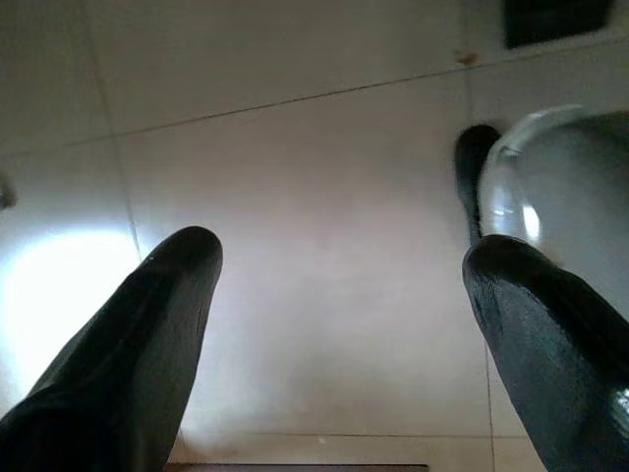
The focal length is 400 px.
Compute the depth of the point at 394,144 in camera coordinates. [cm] 57.2 cm
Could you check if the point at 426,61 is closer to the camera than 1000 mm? yes
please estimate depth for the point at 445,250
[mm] 589 mm
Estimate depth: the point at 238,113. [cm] 60.4 cm
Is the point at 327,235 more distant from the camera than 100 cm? no
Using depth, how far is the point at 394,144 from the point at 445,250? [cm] 17.1 cm
